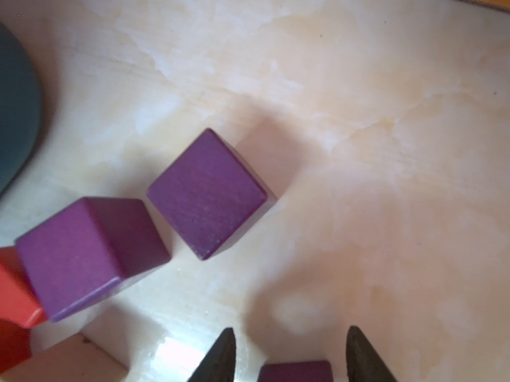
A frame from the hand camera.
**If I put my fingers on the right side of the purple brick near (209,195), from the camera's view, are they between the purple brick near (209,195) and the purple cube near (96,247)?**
no

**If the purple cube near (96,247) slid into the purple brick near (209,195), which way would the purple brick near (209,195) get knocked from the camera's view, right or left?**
right

